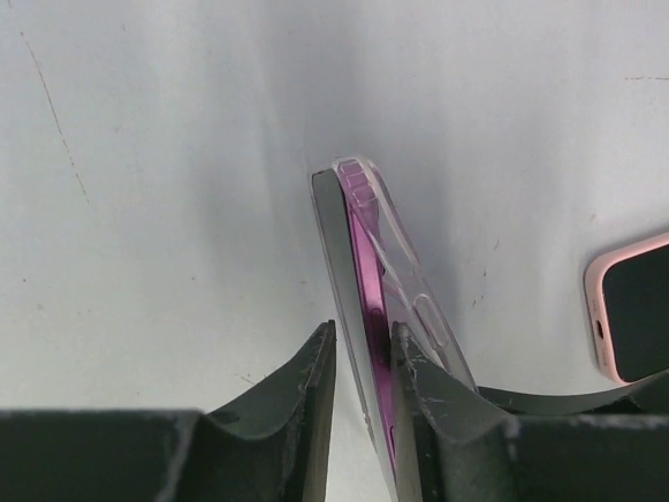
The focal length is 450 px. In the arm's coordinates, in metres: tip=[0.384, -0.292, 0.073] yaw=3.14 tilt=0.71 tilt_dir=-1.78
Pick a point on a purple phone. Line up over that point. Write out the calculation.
Purple phone: at (364, 276)
Spot straight below the gripper: (360, 333)
Error right in the image ≈ 0.001 m
Error up in the image ≈ 0.020 m
Image right, in the arm's axes = (cos(yaw), sin(yaw)) = (cos(3.14), sin(3.14)) = (-1.000, 0.002)
Image up, in the arm's axes = (-sin(yaw), cos(yaw)) = (-0.002, -1.000)
Move = error right × image right + error up × image up = 0.001 × (-1.000, 0.002) + 0.020 × (-0.002, -1.000) = (-0.001, -0.020) m
Goal = tip + move = (0.384, -0.292) + (-0.001, -0.020) = (0.383, -0.312) m
Length of the move = √((-0.001)² + (-0.020)²) = 0.02002 m
Already lined up (within 0.02 m)? 0.02002 ≥ 0.02, so no
